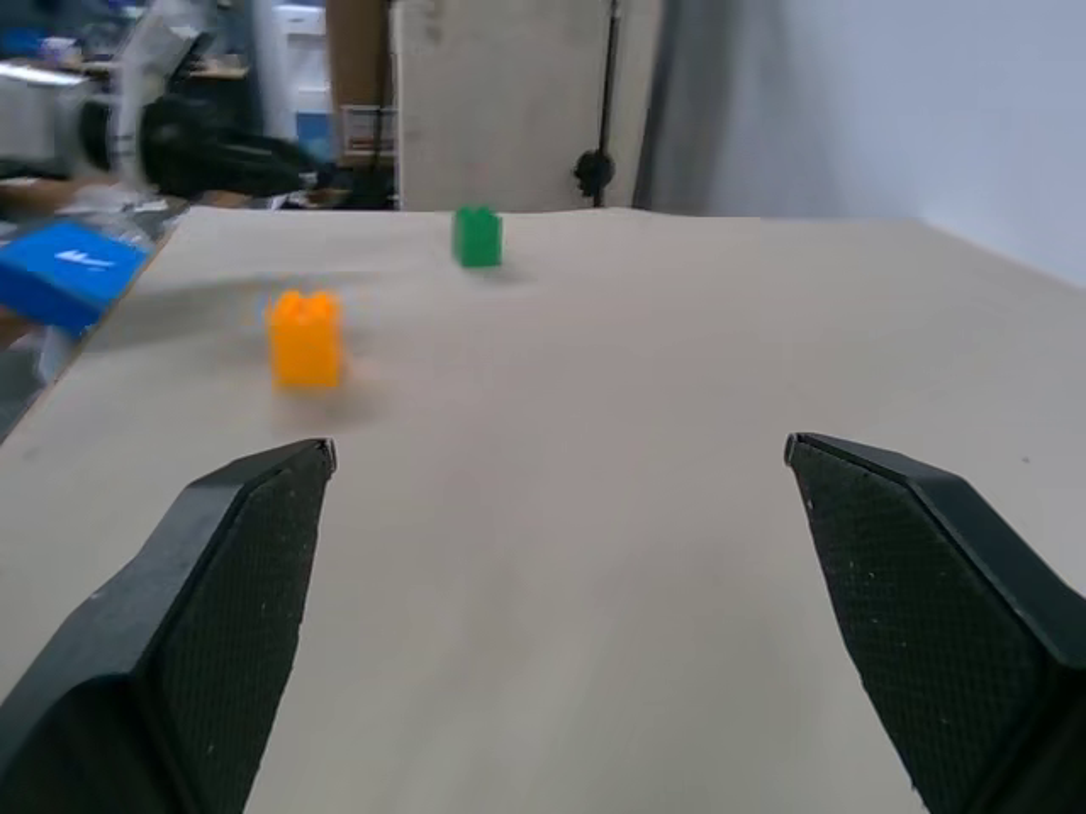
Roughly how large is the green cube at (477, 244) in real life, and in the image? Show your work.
Actual size ≈ 4.5 cm
Endpoints: (477, 209), (477, 267)
Size in pixels = 267 - 209 = 58 px
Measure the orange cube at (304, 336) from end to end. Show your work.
Actual size ≈ 4.8 cm
Endpoints: (301, 293), (308, 388)
Size in pixels = sqrt((308 - 301)^2 + (388 - 293)^2) = 95 px
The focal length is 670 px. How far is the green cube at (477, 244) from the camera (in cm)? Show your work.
Depth = focal length * actual size / size in pixels = 670 * 4.5 / 58 = 52.0 cm
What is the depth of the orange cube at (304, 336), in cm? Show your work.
Depth = focal length * actual size / size in pixels = 670 * 4.8 / 95 = 33.9 cm
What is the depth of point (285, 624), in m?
0.082
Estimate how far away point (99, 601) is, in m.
0.060
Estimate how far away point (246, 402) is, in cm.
33.5
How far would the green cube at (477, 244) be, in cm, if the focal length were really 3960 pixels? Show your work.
Depth = focal length * actual size / size in pixels = 3960 * 4.5 / 58 = 307.2 cm
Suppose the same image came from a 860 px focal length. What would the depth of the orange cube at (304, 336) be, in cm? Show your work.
Depth = focal length * actual size / size in pixels = 860 * 4.8 / 95 = 43.5 cm
